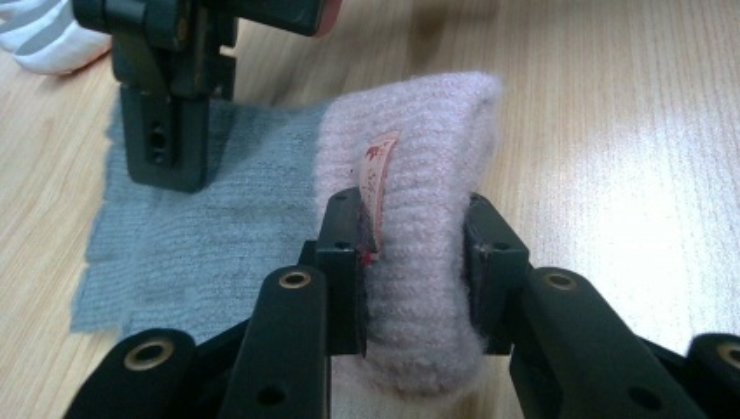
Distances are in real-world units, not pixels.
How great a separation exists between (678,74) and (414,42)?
0.305ft

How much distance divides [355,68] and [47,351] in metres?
0.169

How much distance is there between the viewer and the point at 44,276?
167 mm

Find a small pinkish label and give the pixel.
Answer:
(376, 178)

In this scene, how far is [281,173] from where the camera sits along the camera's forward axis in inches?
4.82

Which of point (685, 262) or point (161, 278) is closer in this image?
point (685, 262)

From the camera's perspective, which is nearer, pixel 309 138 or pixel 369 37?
pixel 309 138

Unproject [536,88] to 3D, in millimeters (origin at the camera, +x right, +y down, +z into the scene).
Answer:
(59, -43, 132)

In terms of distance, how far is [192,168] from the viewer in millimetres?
123

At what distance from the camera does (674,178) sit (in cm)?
10.6

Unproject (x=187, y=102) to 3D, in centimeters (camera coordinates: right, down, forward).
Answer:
(-5.7, -3.4, 11.8)

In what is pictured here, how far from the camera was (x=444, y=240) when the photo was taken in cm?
8.3

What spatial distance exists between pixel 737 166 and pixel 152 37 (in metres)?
0.160

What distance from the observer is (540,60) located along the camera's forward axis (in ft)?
0.450

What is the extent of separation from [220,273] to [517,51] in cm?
13.1

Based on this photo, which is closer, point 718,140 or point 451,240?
point 451,240

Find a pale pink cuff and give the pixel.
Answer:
[426, 201]

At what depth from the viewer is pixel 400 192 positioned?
0.091 meters

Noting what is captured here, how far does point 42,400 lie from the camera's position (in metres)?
0.139
